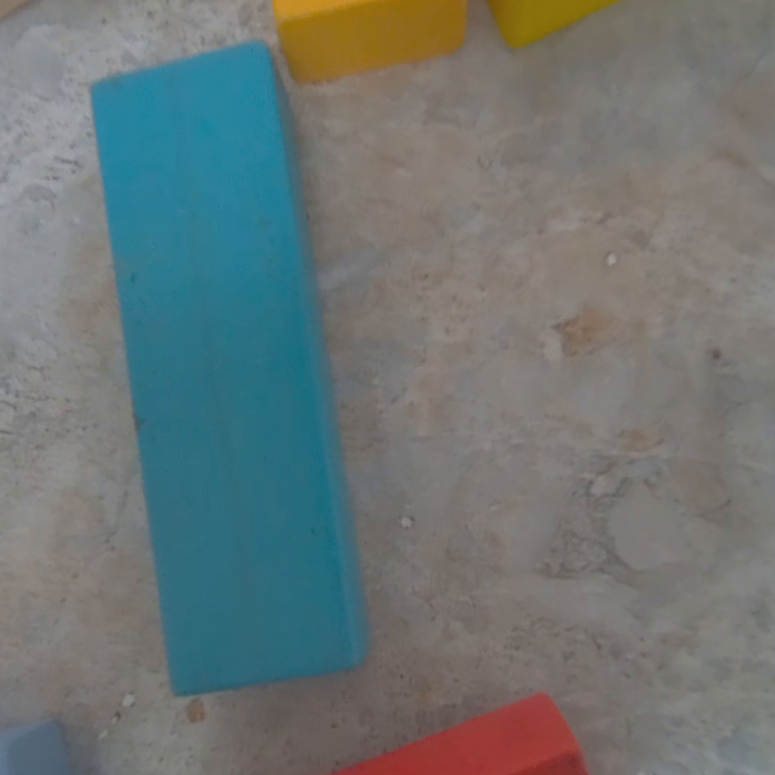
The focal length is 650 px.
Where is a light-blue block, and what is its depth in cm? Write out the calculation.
Pixel: (196, 142)
Edges: (130, 381), (326, 353)
Size in pixels = sqrt((326 - 130)^2 + (381 - 353)^2) = 198 px
True size: about 3.0 cm
Depth = focal length * true size / size in pixels = 650 * 3.0 / 198 = 9.8 cm
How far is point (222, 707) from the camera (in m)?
0.111
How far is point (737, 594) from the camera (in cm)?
10.4
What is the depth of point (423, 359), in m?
0.109
